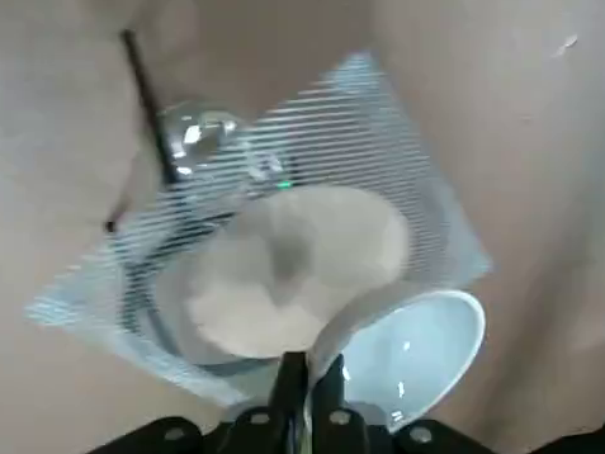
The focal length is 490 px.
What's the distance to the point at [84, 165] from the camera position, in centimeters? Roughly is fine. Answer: ~26 cm.
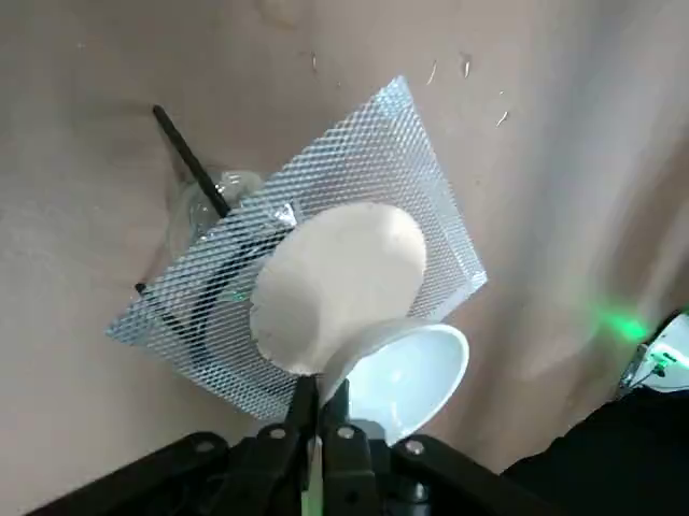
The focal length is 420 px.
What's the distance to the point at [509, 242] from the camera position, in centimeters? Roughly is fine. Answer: ~46 cm.
